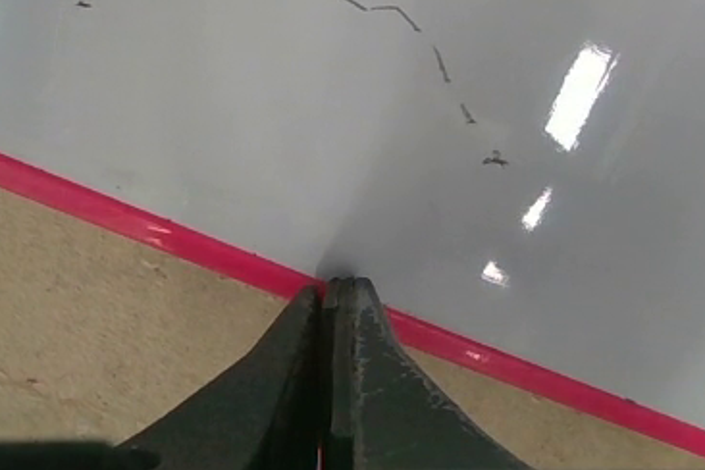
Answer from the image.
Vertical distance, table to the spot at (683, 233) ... 0 millimetres
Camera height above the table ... 133 millimetres
